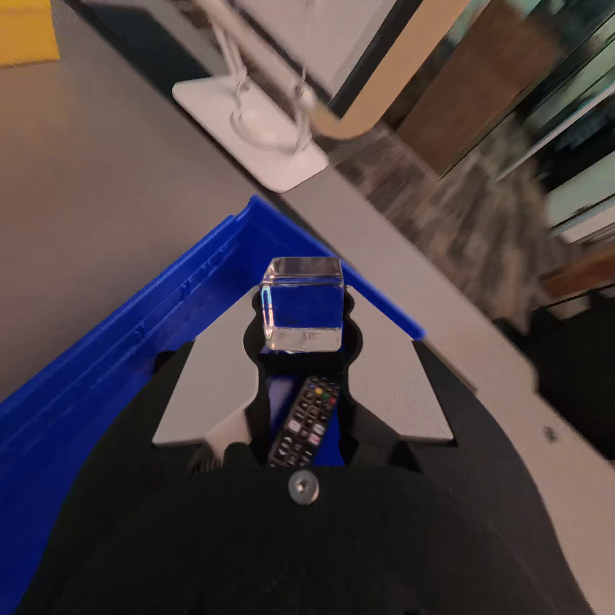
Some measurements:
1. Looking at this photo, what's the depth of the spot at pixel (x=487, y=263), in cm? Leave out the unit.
210.9
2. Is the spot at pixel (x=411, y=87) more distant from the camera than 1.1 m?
yes
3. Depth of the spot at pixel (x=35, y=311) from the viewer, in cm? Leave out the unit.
21.5
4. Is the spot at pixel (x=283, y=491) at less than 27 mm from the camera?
no
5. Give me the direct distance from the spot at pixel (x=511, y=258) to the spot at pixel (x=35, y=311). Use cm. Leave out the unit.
300.1
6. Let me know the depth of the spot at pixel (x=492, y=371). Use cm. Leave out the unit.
44.0
